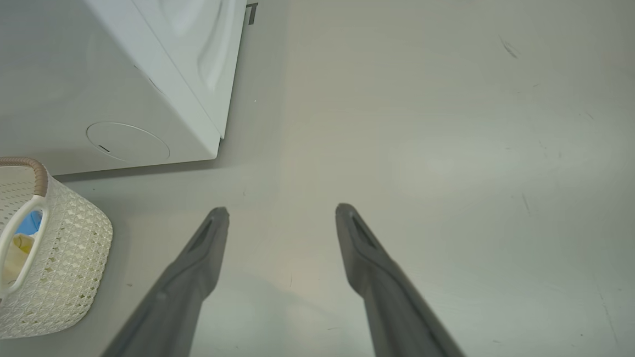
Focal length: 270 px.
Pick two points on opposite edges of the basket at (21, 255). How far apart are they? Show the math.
True span ≈ 21.6 cm
Endpoints: (21, 157), (21, 336)
Span in the image = 336 - 157 = 179 px
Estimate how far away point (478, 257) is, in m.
0.31
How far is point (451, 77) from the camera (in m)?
0.43
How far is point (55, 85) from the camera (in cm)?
28.5
